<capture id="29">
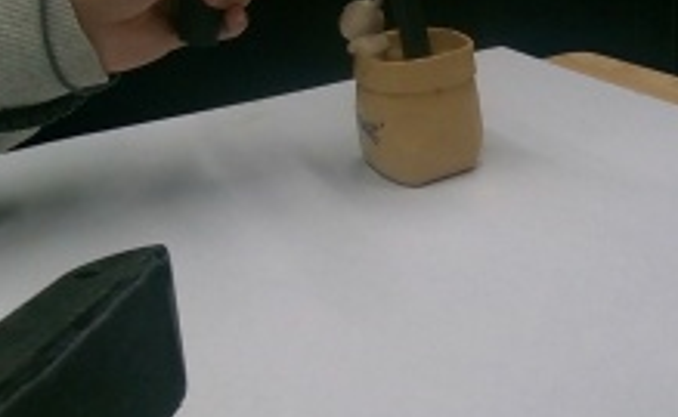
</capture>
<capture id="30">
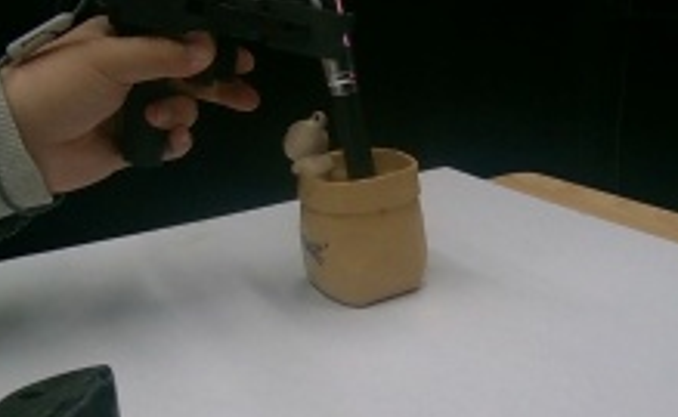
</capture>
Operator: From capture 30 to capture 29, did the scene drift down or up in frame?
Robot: up
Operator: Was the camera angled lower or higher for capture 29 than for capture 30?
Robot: lower
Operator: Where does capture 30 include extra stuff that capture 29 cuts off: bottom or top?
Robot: top
